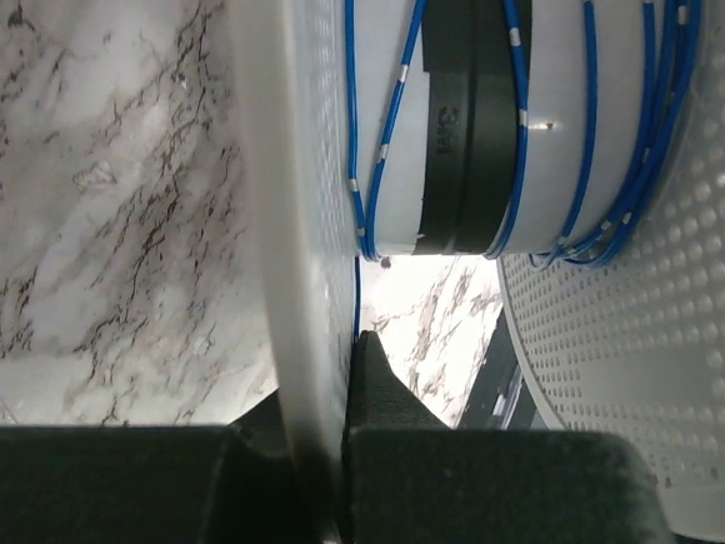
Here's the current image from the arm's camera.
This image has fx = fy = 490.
farther of the spot at (116, 133) and the spot at (621, 425):
spot at (116, 133)
farther target (the spot at (565, 362), the spot at (716, 121)):
spot at (565, 362)
estimated 3D distance, the spot at (565, 362) to the spot at (435, 45) (centimeters):
9
